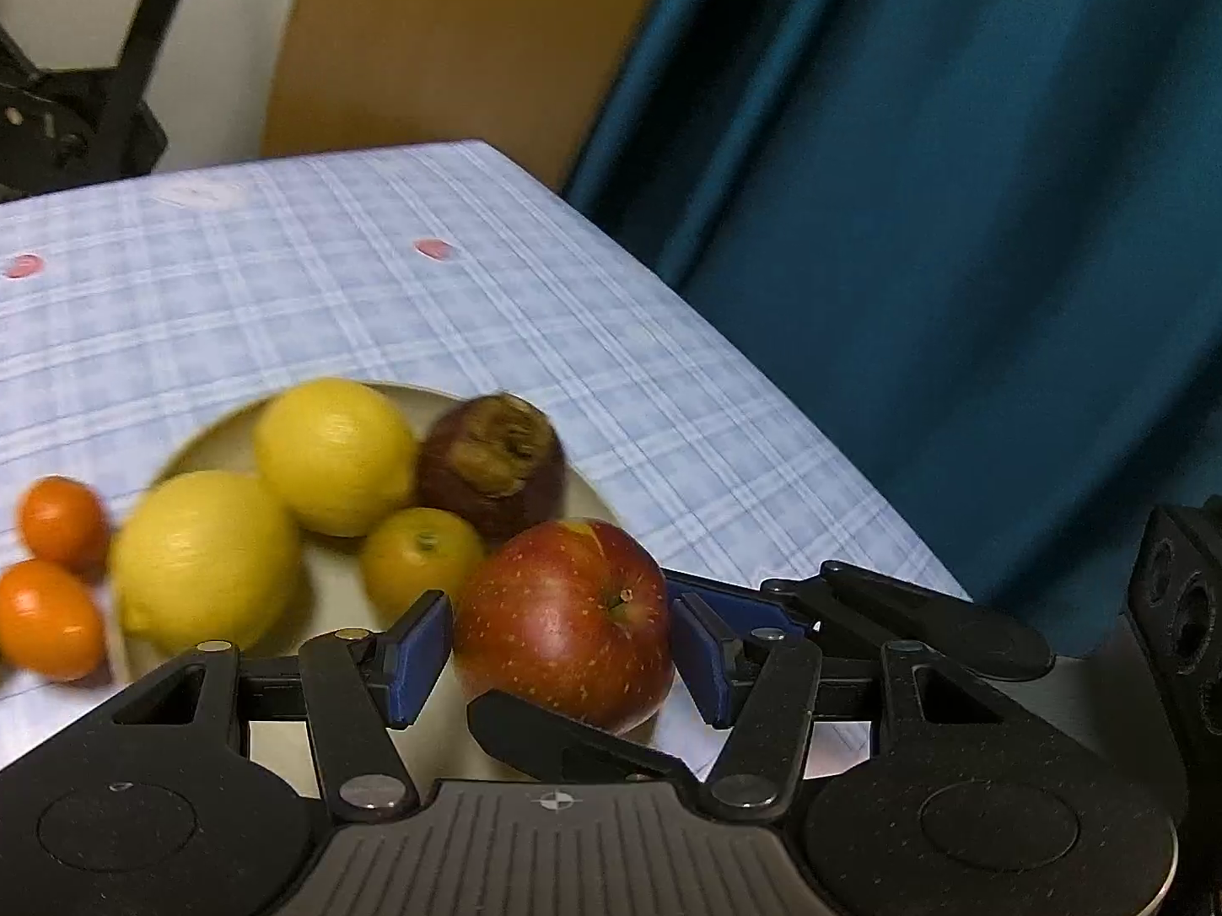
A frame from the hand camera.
- depth at the cream plate at pixel [208, 442]: 19.6 centimetres
- more distant: the blue checked tablecloth at pixel [317, 292] or the small yellow citrus at pixel [422, 563]: The blue checked tablecloth
- the large lemon at pixel [208, 555] camera distance: 14.1 centimetres
- closer: the dark mangosteen at pixel [493, 469] or the red apple at pixel [565, 619]: The red apple
- the dark mangosteen at pixel [493, 469] width: 5.2 centimetres
